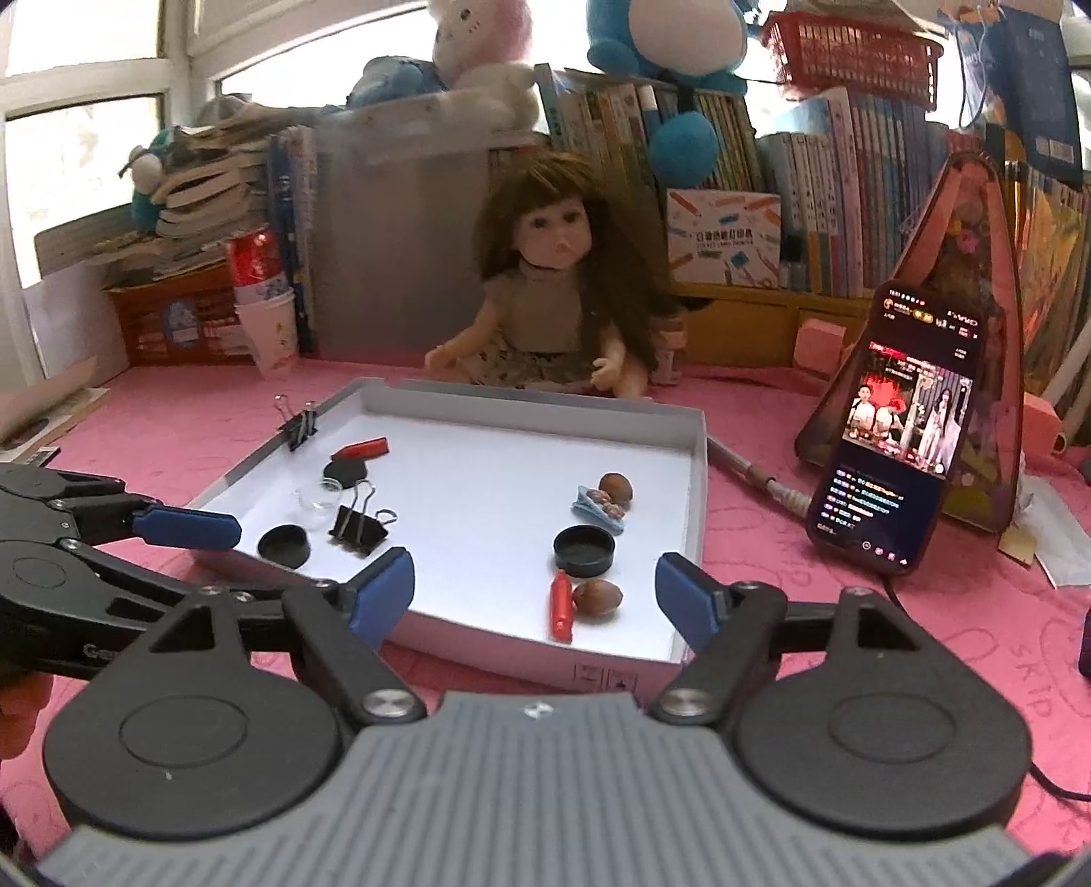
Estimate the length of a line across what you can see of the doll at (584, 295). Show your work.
Physical size ≈ 17.3 cm
Edge pixels: (476, 255), (652, 321)
Size in pixels = √((652 − 476)² + (321 − 255)²) = 188 px
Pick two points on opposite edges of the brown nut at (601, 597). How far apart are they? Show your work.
Physical size ≈ 2.4 cm
Edge pixels: (573, 597), (622, 597)
Size in pixels = 622 − 573 = 49 px
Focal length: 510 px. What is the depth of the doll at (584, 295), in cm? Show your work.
Depth = focal length × physical size / size in pixels = 510 × 17.3 / 188 = 46.9 cm
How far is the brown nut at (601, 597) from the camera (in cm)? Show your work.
Depth = focal length × physical size / size in pixels = 510 × 2.4 / 49 = 25.0 cm
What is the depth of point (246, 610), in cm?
7.9
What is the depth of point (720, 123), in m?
0.449
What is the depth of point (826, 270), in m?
0.449
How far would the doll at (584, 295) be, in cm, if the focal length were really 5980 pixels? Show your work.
Depth = focal length × physical size / size in pixels = 5980 × 17.3 / 188 = 550.3 cm
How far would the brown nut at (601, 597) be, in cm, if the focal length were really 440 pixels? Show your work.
Depth = focal length × physical size / size in pixels = 440 × 2.4 / 49 = 21.6 cm
